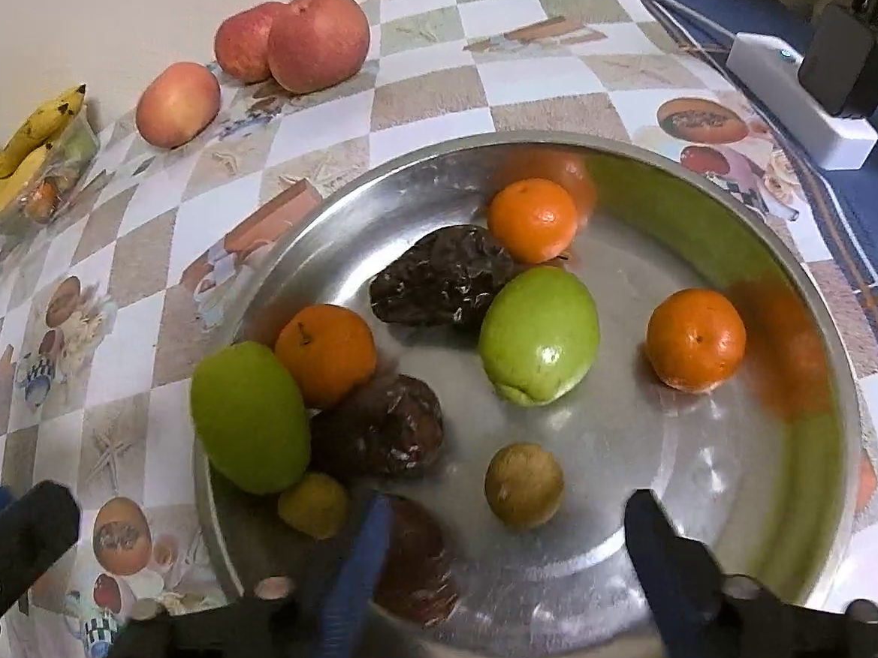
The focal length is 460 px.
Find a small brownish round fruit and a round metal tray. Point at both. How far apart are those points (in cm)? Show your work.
Small brownish round fruit: at (524, 485), depth ≈ 13.6 cm
Round metal tray: at (723, 488), depth ≈ 15.1 cm
Offset in the image plane ≈ 7.4 cm
Depth offset = 15.1 - 13.6 = 1.5 cm
Distance = √(offset in the image plane² + depth offset²) = √(7.4² + 1.5²) = 7.6 cm
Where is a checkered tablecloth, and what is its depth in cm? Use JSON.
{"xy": [430, 82], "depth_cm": 23.8}
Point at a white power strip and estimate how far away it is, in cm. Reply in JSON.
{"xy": [802, 97], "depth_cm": 19.4}
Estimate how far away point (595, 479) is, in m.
0.158
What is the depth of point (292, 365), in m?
0.150
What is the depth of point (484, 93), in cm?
22.4
